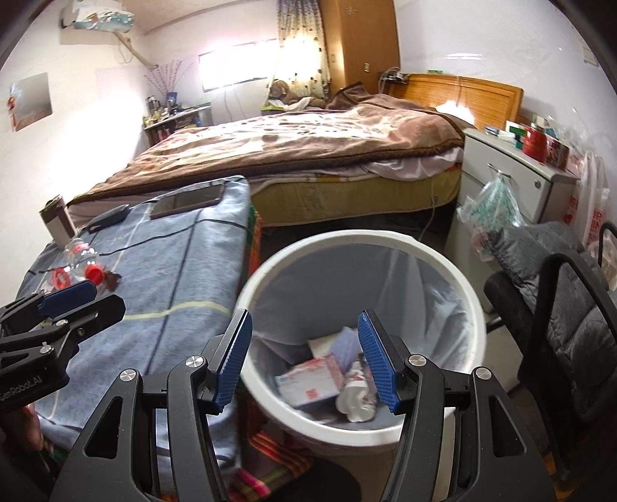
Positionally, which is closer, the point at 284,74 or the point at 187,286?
the point at 187,286

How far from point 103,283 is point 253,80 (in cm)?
279.8

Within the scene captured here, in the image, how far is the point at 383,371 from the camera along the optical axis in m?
0.079

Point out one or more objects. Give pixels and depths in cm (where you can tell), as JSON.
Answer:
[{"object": "grey cushion", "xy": [563, 280]}, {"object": "white trash bin", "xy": [444, 267], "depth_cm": 23.0}, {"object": "blue-covered table", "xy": [174, 270], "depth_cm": 27.3}]

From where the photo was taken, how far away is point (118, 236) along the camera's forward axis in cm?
37.6

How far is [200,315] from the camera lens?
212 mm

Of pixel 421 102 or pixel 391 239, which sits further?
pixel 421 102

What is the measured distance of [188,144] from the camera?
118.3cm

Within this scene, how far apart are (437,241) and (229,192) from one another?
955mm

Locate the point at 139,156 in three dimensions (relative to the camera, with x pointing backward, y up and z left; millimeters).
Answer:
(-1139, 629, 1012)

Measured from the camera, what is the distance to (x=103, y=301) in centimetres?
10.3

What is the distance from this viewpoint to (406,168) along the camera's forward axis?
0.730 metres

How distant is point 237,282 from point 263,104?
263.5cm

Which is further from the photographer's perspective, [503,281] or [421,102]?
[421,102]

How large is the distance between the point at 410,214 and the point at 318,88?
2.170m

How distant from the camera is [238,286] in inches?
10.99

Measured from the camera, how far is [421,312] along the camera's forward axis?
0.272m

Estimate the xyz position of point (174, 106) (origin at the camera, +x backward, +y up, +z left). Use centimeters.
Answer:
(-208.5, 176.3, 149.5)
